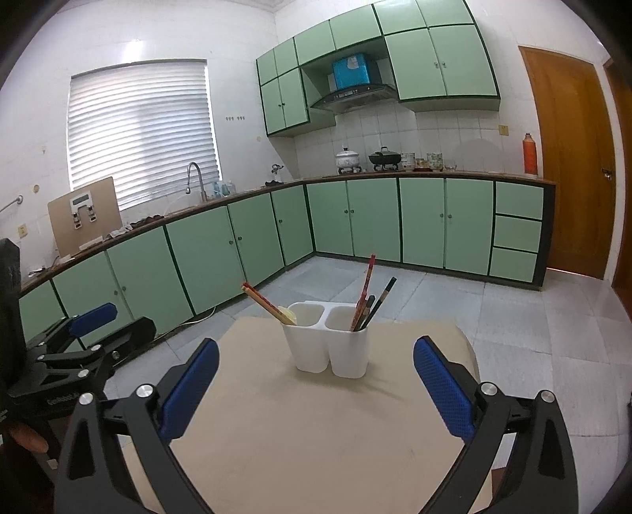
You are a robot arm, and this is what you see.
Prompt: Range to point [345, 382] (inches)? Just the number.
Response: 16.0

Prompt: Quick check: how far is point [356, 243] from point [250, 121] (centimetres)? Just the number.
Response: 175.8

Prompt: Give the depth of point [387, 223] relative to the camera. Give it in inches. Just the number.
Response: 74.4

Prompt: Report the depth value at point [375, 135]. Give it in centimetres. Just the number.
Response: 213.9

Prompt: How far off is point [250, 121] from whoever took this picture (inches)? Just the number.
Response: 87.9

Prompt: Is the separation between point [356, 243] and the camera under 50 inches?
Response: No

